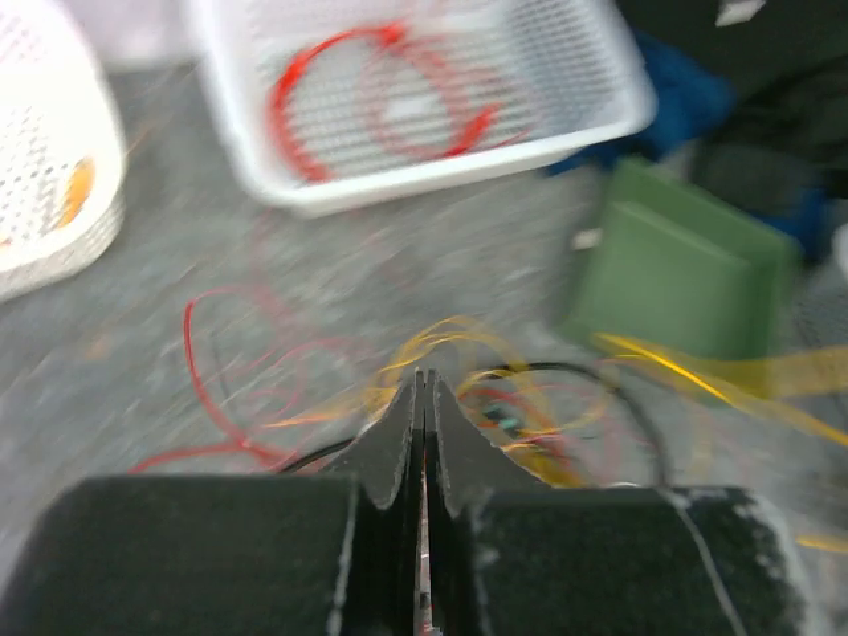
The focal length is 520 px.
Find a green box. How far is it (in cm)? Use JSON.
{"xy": [676, 265], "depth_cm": 54.9}
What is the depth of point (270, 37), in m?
0.504
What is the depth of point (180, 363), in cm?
41.5
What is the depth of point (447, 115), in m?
0.528
